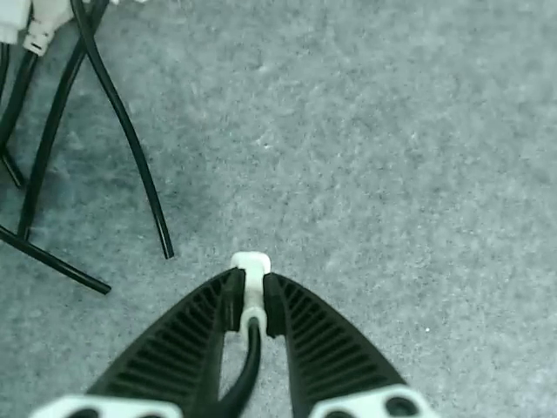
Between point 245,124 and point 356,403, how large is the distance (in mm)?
147

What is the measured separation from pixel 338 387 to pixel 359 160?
0.130 meters

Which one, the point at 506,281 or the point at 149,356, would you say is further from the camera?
the point at 506,281

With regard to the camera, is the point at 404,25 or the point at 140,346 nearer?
the point at 140,346

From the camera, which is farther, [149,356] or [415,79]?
[415,79]

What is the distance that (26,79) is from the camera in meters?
0.189

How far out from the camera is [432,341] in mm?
200

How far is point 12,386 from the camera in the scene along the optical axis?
20.0 cm

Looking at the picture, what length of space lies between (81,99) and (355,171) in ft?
0.457

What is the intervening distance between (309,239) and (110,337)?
11.2 centimetres

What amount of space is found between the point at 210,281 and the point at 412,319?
12.2 centimetres

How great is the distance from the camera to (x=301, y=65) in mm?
193

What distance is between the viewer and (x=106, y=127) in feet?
0.636

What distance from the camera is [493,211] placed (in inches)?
7.73

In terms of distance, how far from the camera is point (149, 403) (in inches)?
2.92

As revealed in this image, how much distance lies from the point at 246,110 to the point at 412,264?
113 millimetres

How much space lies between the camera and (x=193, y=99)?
194mm

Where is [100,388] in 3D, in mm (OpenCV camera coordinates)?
(-37, 35, 78)

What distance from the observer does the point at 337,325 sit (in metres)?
0.102

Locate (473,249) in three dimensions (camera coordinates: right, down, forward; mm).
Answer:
(92, 20, 197)

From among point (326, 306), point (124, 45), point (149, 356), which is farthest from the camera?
point (124, 45)

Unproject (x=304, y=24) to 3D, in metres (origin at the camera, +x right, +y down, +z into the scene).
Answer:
(0.008, -0.090, 0.192)

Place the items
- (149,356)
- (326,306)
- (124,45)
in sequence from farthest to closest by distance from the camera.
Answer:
(124,45) > (326,306) > (149,356)
